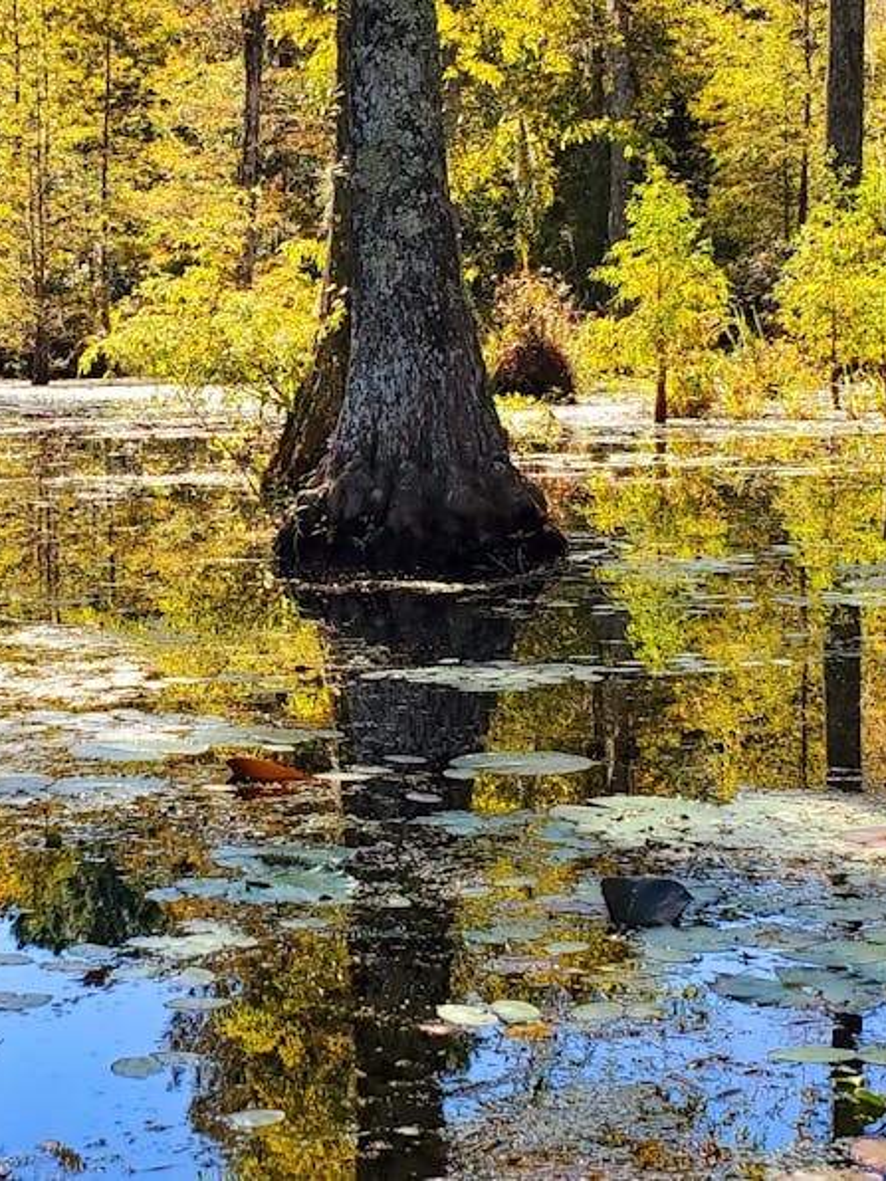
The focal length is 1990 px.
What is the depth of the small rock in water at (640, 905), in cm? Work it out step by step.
Edges: (602, 902), (693, 900)
True size ≈ 20.8 cm
Size in the image = √((693 - 602)² + (902 - 900)²) = 91 px
Distance = focal length · true size / size in the image = 1990 · 20.8 / 91 = 454.9 cm
